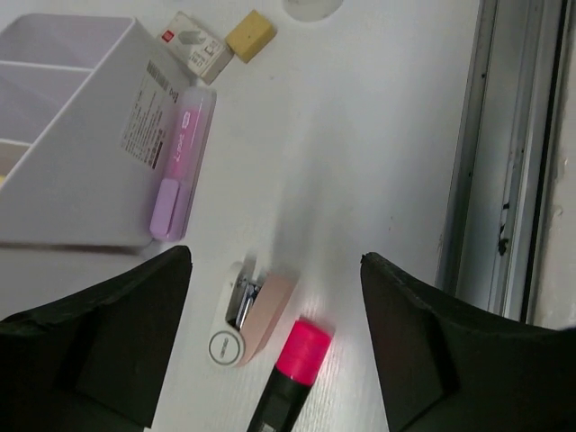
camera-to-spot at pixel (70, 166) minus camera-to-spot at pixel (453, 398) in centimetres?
11.7 cm
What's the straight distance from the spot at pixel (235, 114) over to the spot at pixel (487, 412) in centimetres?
24.8 cm
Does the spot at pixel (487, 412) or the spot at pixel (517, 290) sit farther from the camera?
the spot at pixel (517, 290)
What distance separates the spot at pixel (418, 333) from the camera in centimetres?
8.7 cm
